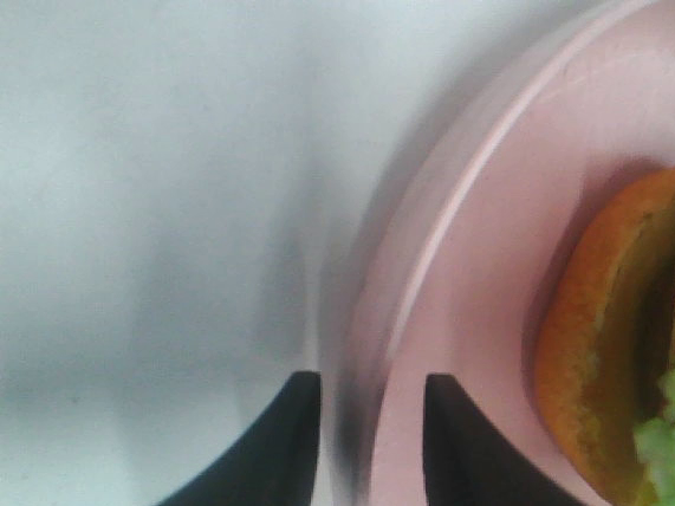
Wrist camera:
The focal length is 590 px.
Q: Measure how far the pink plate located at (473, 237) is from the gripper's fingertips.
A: about 5.0 cm
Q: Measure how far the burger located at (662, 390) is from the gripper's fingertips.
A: about 6.7 cm
